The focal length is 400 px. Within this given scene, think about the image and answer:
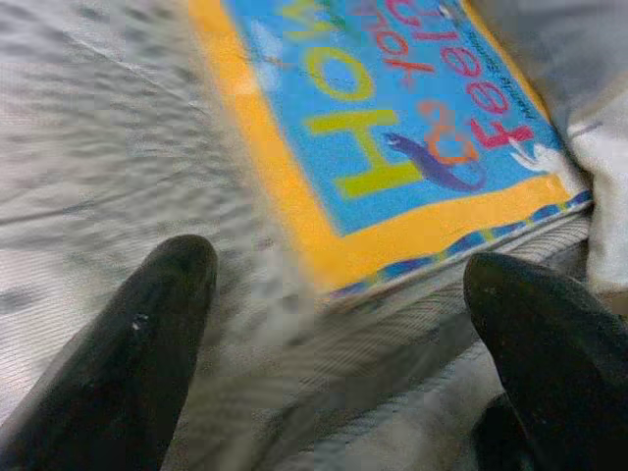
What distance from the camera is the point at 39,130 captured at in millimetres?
107

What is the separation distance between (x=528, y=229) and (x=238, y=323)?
4.95 inches

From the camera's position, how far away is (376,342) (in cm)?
11.8

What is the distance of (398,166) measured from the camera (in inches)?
5.70

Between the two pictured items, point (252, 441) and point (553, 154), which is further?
point (553, 154)

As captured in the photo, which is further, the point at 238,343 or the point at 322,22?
the point at 322,22

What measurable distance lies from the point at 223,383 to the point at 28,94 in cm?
9.4

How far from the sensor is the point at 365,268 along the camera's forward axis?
4.80 inches

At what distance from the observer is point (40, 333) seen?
0.086m

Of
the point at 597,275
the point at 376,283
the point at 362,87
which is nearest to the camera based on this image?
the point at 376,283

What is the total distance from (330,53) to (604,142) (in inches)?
4.92

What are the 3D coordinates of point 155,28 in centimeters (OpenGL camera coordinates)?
(-5.4, 7.0, -13.6)

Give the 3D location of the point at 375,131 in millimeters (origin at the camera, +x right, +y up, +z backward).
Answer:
(22, 38, -148)

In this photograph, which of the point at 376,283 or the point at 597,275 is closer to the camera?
the point at 376,283

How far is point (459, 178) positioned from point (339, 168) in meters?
0.055

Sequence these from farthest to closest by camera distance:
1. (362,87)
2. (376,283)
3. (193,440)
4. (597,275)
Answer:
1. (597,275)
2. (362,87)
3. (376,283)
4. (193,440)

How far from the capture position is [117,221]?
104mm

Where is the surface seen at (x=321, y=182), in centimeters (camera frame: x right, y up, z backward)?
(0.2, 1.7, -12.9)

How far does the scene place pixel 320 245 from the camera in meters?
0.120

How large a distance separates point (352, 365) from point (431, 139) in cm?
9.5

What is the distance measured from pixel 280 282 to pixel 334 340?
0.073ft

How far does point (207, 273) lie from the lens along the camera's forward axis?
0.310ft

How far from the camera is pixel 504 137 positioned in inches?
7.27
